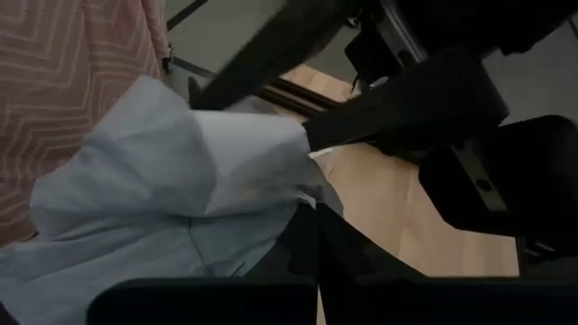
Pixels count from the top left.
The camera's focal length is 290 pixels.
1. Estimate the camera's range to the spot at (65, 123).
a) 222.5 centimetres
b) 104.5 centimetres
b)
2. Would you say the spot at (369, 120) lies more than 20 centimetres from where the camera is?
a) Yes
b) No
b)
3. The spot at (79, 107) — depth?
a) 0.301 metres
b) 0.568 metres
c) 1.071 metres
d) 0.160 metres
c)
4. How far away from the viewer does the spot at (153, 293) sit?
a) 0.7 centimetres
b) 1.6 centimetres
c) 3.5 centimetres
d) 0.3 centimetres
c)
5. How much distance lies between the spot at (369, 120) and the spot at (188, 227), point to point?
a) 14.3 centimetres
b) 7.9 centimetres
b)
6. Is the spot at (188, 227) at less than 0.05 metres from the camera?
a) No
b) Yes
a)
